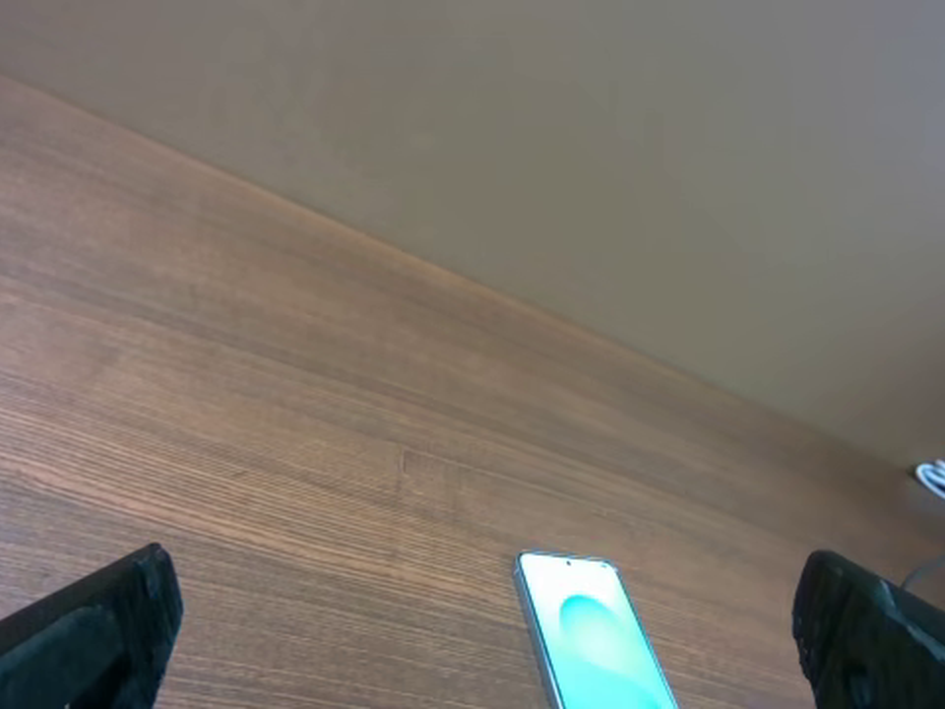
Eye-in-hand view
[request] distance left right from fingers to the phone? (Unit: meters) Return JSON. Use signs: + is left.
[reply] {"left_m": -0.051}
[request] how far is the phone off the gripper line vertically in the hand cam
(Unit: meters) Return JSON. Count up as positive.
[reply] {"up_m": -0.203}
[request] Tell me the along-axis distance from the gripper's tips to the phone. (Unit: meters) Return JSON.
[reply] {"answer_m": 0.146}
